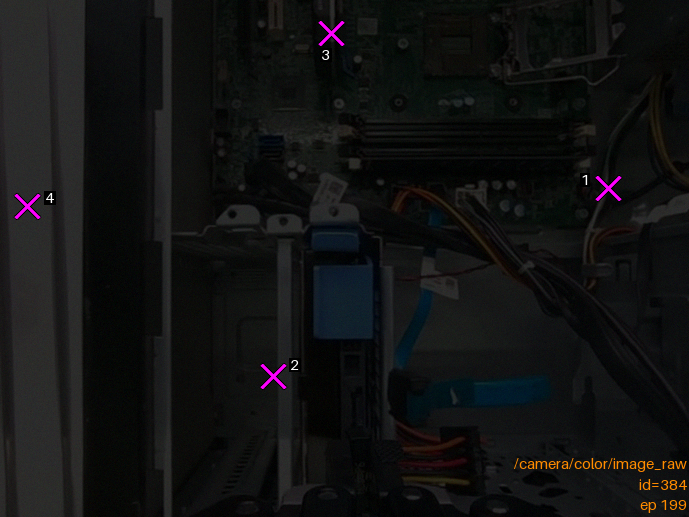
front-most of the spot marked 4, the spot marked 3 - the spot marked 3
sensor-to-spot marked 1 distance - 316 mm
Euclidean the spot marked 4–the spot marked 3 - 239 mm
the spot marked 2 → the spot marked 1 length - 250 mm
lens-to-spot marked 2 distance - 321 mm
